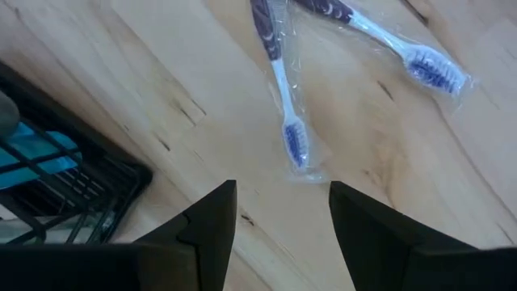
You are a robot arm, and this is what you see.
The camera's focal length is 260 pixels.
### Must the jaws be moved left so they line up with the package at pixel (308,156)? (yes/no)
No

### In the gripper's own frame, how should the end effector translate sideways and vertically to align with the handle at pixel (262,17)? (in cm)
Left by 0.8 cm; up by 7.2 cm

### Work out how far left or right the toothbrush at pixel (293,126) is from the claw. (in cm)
Right by 1.1 cm

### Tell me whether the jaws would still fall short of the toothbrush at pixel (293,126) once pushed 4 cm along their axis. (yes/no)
Yes

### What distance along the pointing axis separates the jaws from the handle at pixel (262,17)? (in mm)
70 mm

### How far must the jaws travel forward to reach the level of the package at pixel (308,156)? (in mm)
53 mm

